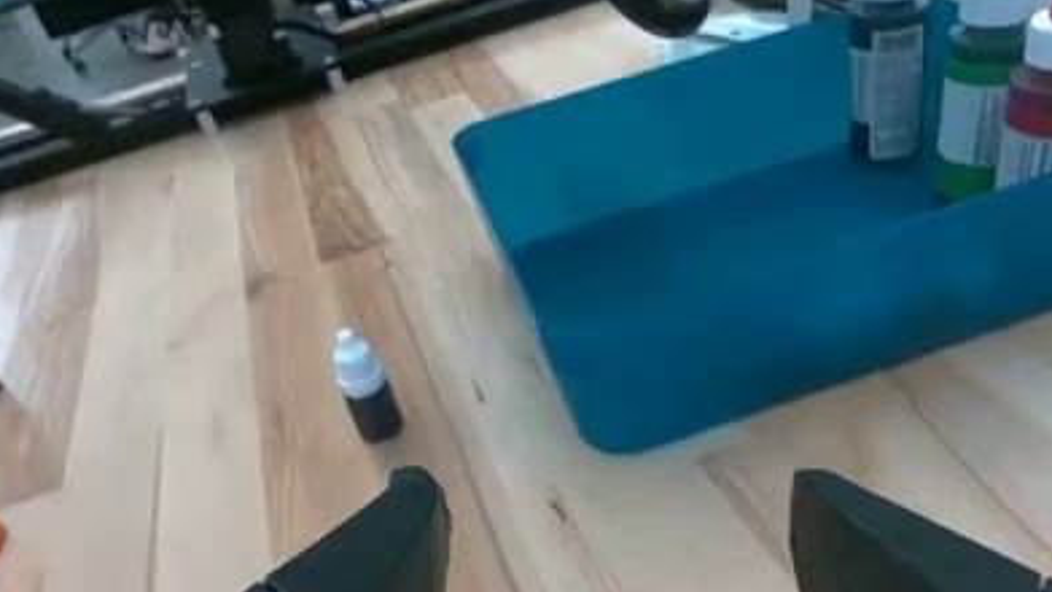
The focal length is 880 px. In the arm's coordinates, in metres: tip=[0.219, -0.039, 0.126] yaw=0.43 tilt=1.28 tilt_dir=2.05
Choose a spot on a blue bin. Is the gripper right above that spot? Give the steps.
Blue bin: at (609, 181)
Going straight down, the gripper lands: below the image
Offset right in the image ≈ 0.006 m
Offset up in the image ≈ 0.335 m
Image right, in the arm's axes = (cos(yaw), sin(yaw)) = (cos(0.43), sin(0.43)) = (0.909, 0.417)
Image up, in the arm's axes = (-sin(yaw), cos(yaw)) = (-0.417, 0.909)
Move = offset right × image right + offset up × image up = 0.006 × (0.909, 0.417) + 0.335 × (-0.417, 0.909) = (-0.134, 0.307) m
Goal = tip + move = (0.219, -0.039) + (-0.134, 0.307) = (0.085, 0.268) m
Length of the move = √((-0.134)² + 0.307²) = 0.335 m
Lined up (within 0.02 m)? 0.335 ≥ 0.02, so no
